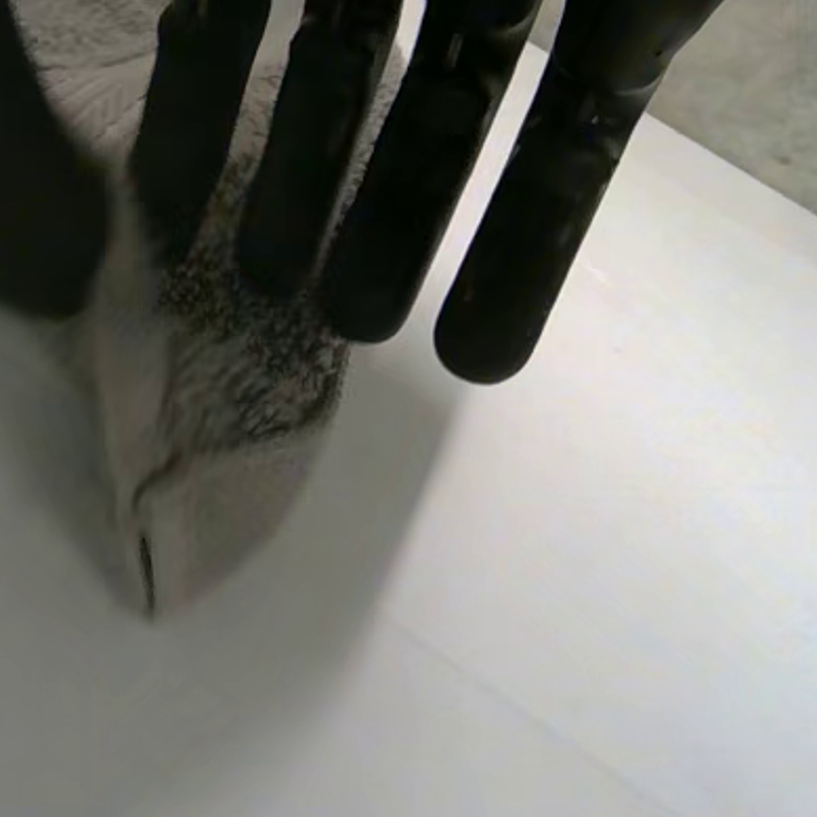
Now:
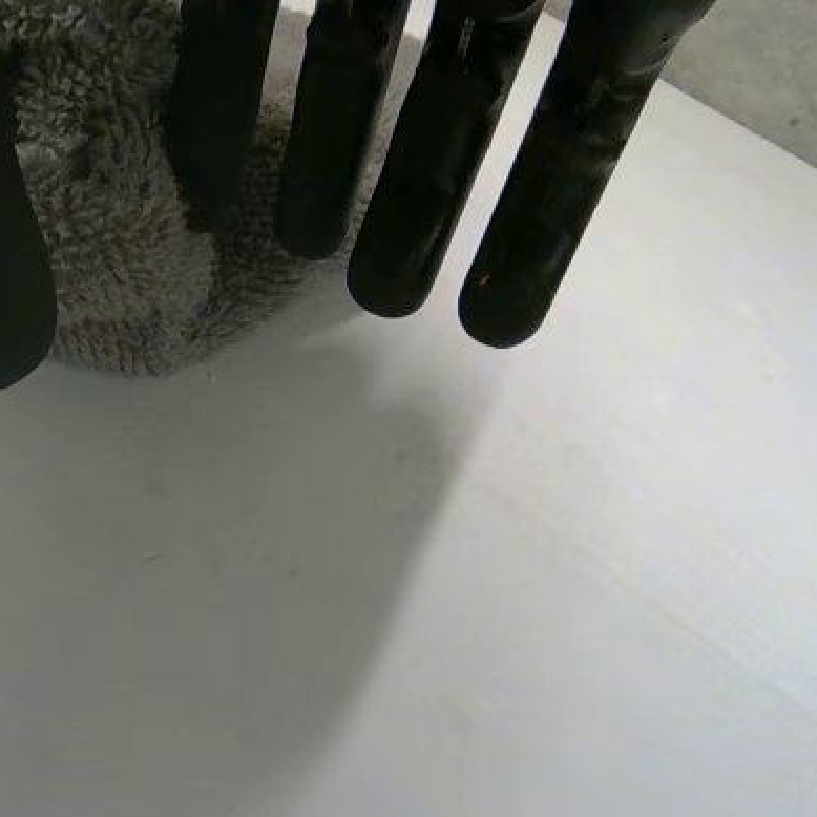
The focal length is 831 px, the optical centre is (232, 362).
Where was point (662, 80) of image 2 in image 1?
[526, 42]
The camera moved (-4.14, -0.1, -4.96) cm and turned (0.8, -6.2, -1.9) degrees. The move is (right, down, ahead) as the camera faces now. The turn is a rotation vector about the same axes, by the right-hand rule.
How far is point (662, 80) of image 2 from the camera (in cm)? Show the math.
Same point in image 1: (526, 42)
Lens distortion: small
With the camera's turn undone = (526, 42) rotated by (-0.8, 6.2, 1.9) degrees = (641, 53)
Disparity in y = 53 - 80 = -27 px
Pixels from centre = 53 - 362 = -309 px
Depth = (focal length * move down - pixels from centre * move ahead) / disparity = (831 * (-0.1) - (-309) * (-4.96)) / (-27) = (-83.1 - 1532.64) / (-27) = -1615.74 / (-27) = 59.8 cm
